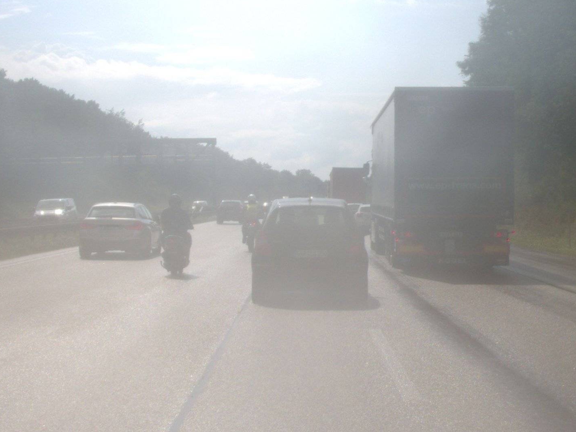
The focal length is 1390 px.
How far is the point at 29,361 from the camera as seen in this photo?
13.4m

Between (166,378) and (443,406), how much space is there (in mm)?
2722

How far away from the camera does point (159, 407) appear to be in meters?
10.3

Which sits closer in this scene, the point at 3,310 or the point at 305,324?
the point at 305,324

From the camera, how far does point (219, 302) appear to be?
20.5m

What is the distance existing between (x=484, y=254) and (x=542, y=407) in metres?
19.5

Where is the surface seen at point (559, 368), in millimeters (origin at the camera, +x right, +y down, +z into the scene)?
(2515, 1404, 12812)

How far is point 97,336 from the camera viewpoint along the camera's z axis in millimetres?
15515

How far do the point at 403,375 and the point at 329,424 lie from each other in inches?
106

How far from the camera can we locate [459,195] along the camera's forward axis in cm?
2926

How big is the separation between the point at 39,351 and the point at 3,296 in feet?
27.4

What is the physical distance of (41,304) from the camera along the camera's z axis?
20017 millimetres

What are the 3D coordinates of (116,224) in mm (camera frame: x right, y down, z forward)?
(-4433, 216, 35922)

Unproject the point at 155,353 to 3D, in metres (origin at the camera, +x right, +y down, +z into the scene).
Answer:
(-1.32, 1.37, 13.94)

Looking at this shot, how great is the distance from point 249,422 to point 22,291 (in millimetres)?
13735

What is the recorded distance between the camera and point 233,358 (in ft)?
44.5

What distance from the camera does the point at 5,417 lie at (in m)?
9.93

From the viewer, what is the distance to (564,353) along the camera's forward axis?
1396cm

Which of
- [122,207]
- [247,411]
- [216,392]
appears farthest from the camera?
[122,207]

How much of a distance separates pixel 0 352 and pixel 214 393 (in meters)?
3.62

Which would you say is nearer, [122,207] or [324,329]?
[324,329]

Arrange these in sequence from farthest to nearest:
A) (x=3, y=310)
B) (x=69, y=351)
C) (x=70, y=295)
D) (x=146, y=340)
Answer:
1. (x=70, y=295)
2. (x=3, y=310)
3. (x=146, y=340)
4. (x=69, y=351)
